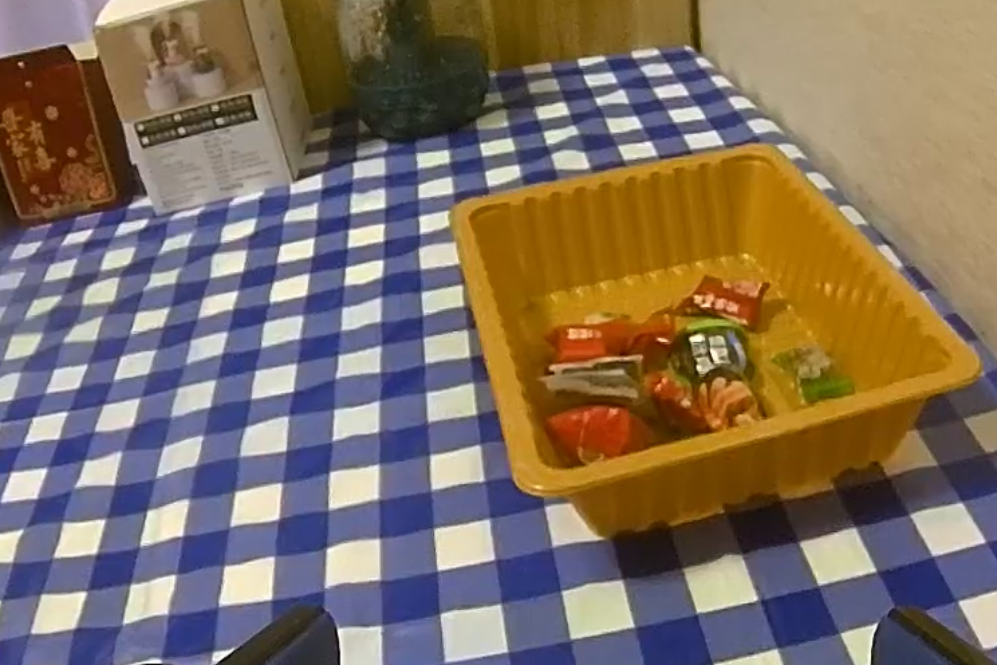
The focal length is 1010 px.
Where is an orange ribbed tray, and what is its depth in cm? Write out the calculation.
Location: (891, 313)
Edges: (491, 381), (910, 284)
Apparent size = sqrt((910 - 491)^2 + (381 - 284)^2) = 430 px
Physical size ≈ 21.7 cm
Distance from the camera = focal length * physical size / apparent size = 1010 * 21.7 / 430 = 51.0 cm
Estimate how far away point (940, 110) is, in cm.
55.5
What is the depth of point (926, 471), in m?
0.479
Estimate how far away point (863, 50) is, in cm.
63.3
